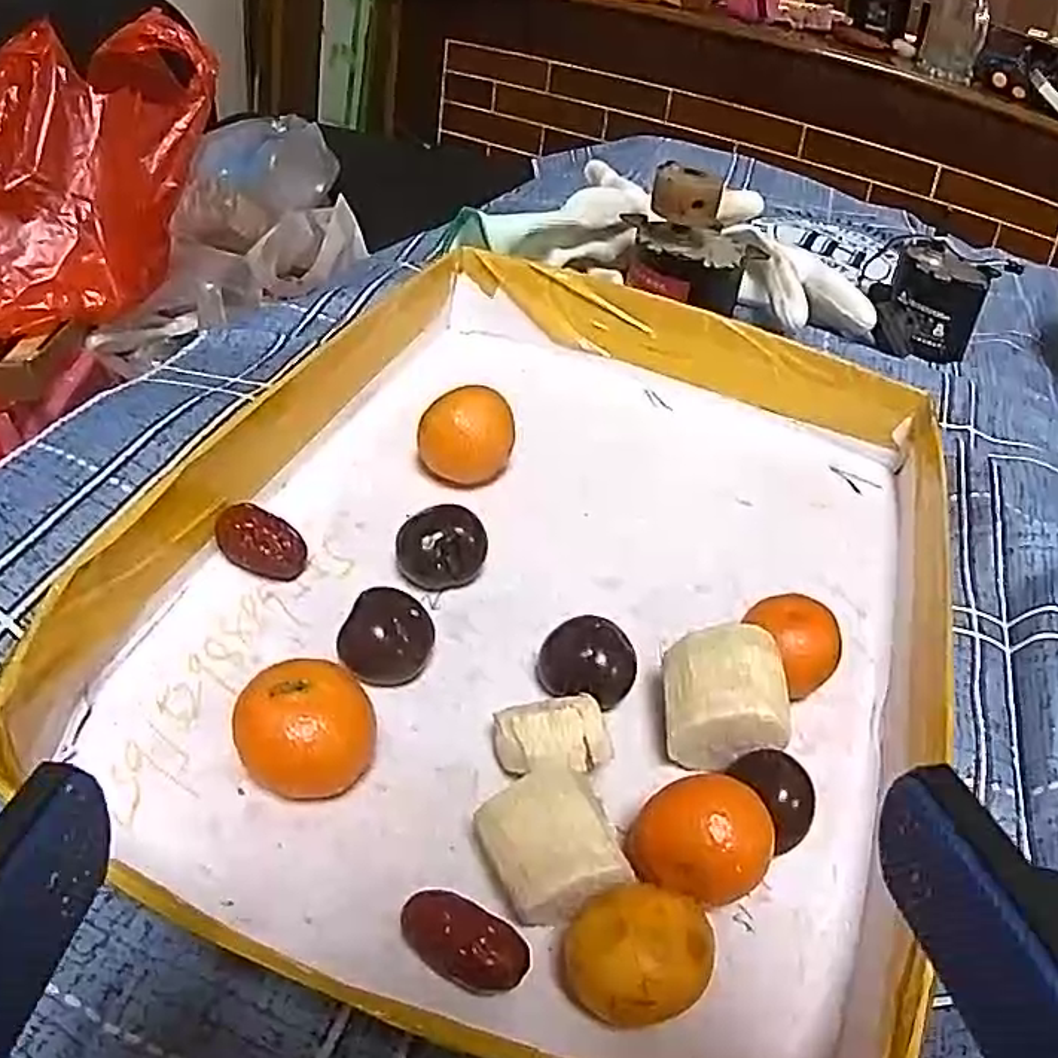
<question>If the orange citrus fruit at [307, 726] slid sideways at a constant speed, which way, right or left, would get it out of the photo later?</question>
<answer>right</answer>
<question>Compared with panning left, does panning the camera right carry more or less chance of the red plastic bag at [67, 170] blocking the middle of the view?</question>
<answer>less</answer>
<question>After a horizontal flip of this frame, like a selfie preview, where would the orange citrus fruit at [307, 726] appear: right or left?</question>
<answer>right</answer>
<question>Which direction of camera yaw, left or right, would bring the red plastic bag at [67, 170] closer to the middle of the image?</question>
<answer>left</answer>
